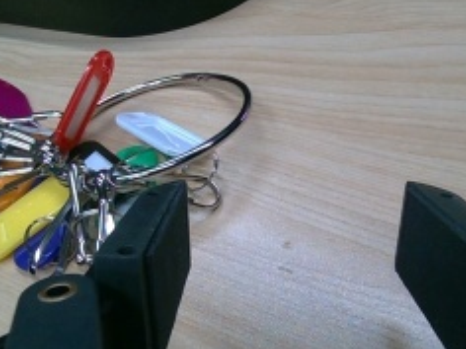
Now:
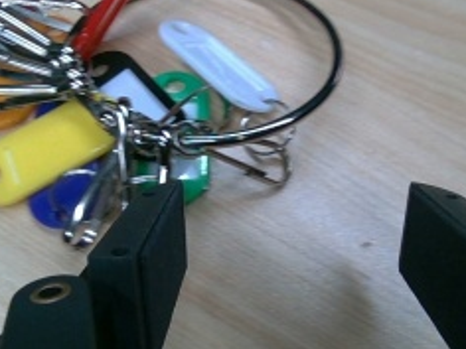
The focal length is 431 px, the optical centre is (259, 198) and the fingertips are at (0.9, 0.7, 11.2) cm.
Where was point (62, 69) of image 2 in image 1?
[39, 153]
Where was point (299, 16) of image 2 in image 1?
[230, 91]
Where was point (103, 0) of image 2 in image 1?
[71, 100]
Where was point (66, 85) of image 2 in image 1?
[40, 162]
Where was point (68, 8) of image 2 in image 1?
[50, 118]
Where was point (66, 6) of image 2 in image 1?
[49, 116]
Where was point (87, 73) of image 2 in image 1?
[63, 157]
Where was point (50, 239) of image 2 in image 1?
[27, 281]
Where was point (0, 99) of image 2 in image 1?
[0, 185]
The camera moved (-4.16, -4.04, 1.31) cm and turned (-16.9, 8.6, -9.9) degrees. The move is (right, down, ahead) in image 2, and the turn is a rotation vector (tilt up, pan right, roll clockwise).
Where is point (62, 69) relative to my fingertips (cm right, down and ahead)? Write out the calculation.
Same point in image 1: (39, 153)
Lens distortion: small
Corrected for the turn = (39, 153) rotated by (16.9, -8.6, 9.9) degrees = (-52, -48)
Disparity in y = -48 - 69 = -117 px
Pixels from centre = -48 - 198 = -246 px
Depth = (focal length * move down - pixels from centre * move ahead) / disparity = (431 * (-4.04) - (-246) * 1.31) / (-117) = (-1741.24 - (-322.26)) / (-117) = -1418.98 / (-117) = 12.1 cm
Right of the camera = (x - centre x) * depth / focal length = (62 - 259) * 12.1 / 431 = -5.5 cm
Down from the camera = (y - centre y) * depth / focal length = (69 - 198) * 12.1 / 431 = -3.6 cm
From the fingertips = (right, down, depth) - fingertips = (-5.5, -3.6, 12.1) - (0.9, 0.7, 11.2) = (-6.4, -4.3, 0.9) cm
Is that point where the fingertips would close? no
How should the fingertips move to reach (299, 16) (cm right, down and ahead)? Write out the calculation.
Same point in image 1: (230, 91)
Lens distortion: small
Corrected for the turn = (230, 91) rotated by (16.9, -8.6, 9.9) degrees = (189, -73)
Disparity in x = 189 - 299 = -110 px
Pixels from centre = 189 - 259 = -70 px
Depth = (focal length * move right - pixels from centre * move ahead) / disparity = (431 * (-4.16) - (-70) * 1.31) / (-110) = (-1792.96 - (-91.7)) / (-110) = -1701.26 / (-110) = 15.5 cm
Right of the camera = (x - centre x) * depth / focal length = (299 - 259) * 15.5 / 431 = 1.4 cm
Down from the camera = (y - centre y) * depth / focal length = (16 - 198) * 15.5 / 431 = -6.5 cm
From the fingertips = (right, down, depth) - fingertips = (1.4, -6.5, 15.5) - (0.9, 0.7, 11.2) = (0.5, -7.2, 4.3) cm
Is that point where the fingertips would close? no
